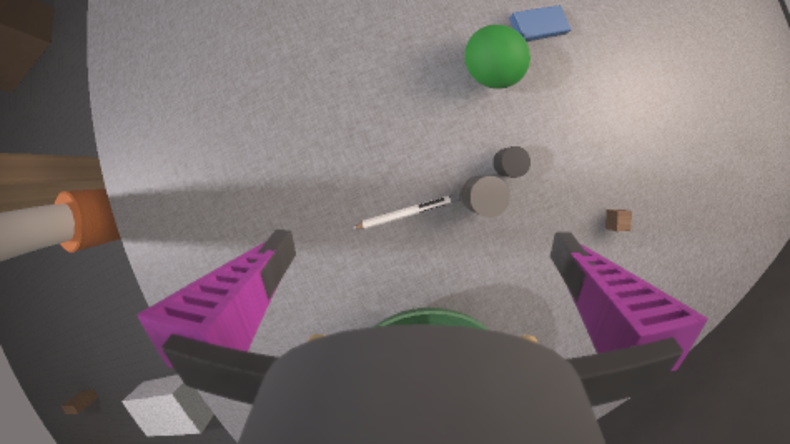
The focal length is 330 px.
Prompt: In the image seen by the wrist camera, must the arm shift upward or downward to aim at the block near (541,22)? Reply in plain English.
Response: Nudge it up.

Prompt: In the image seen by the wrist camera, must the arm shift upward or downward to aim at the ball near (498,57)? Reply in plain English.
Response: Nudge it up.

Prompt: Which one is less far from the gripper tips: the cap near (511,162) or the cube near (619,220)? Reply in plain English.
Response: The cap.

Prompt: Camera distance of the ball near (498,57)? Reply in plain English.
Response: 10.9 inches.

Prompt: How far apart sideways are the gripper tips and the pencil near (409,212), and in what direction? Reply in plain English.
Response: I'd say 0.6 inches to the left.

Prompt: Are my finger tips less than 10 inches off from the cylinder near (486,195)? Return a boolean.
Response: True

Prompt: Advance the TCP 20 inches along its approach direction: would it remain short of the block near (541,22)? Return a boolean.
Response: False

